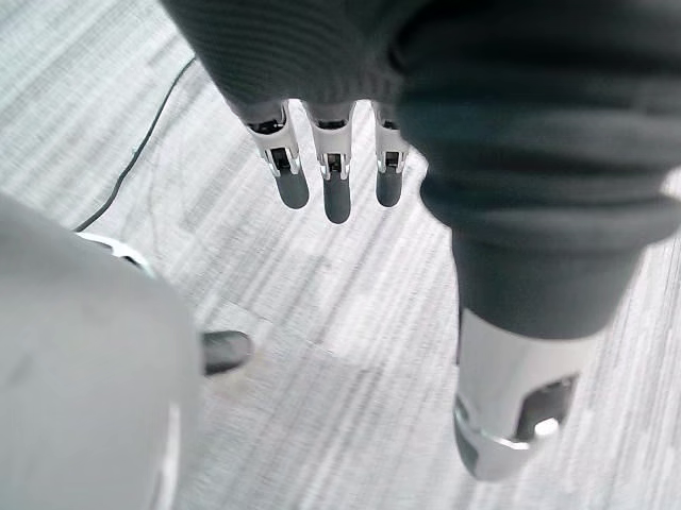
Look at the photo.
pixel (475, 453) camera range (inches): 3.2
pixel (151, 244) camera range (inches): 19.3
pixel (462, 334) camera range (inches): 2.5
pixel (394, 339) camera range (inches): 22.6
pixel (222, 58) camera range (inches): 2.5
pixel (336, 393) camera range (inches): 20.6
